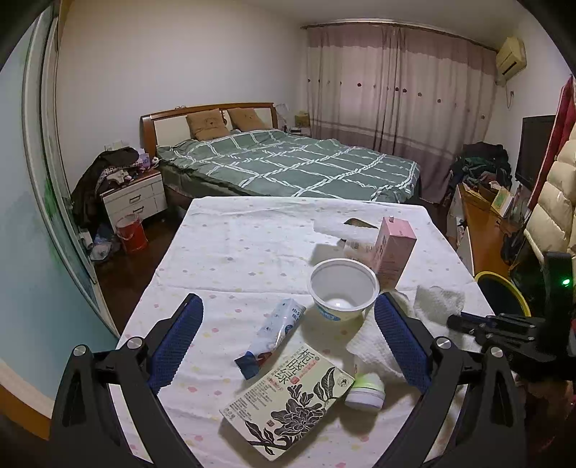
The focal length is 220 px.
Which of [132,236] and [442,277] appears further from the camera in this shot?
[132,236]

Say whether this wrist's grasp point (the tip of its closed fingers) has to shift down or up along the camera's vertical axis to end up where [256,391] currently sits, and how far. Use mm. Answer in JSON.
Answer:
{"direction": "down", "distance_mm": 114}

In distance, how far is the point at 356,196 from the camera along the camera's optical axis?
3.486 feet

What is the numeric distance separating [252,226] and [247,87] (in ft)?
9.378

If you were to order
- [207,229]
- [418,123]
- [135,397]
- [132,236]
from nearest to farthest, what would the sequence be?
[135,397] < [207,229] < [132,236] < [418,123]

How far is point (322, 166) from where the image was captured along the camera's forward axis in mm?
1548

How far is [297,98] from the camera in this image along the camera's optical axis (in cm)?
324.2

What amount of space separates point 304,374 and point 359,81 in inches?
140.21

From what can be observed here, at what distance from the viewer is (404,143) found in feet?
8.482

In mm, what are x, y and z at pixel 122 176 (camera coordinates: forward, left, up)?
(1421, 1351, 503)

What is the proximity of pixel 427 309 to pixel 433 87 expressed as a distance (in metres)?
3.253

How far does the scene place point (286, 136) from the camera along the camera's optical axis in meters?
2.625

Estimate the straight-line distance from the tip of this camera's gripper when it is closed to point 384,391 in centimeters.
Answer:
16.4

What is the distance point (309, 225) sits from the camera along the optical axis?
49.5cm

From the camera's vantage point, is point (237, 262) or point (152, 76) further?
point (152, 76)

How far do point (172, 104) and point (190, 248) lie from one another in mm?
2276

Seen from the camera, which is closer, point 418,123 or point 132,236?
point 132,236

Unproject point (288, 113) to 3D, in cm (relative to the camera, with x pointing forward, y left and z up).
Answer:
(324.1, -4.0, 202.9)

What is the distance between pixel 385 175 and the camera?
1.480m

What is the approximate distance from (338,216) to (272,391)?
0.427 m

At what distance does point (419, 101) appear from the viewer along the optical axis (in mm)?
2167

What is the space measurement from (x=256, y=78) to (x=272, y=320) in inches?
128.03

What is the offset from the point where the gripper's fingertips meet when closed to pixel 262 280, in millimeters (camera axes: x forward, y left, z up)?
(221, 38, -35)

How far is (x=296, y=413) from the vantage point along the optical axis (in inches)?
6.17

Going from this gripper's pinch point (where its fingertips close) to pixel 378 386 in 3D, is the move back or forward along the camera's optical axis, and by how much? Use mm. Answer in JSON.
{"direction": "forward", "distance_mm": 40}

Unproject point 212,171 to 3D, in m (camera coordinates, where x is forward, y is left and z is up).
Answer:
(1.427, 0.502, 0.456)

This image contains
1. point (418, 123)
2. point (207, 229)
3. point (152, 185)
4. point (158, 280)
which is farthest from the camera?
point (418, 123)
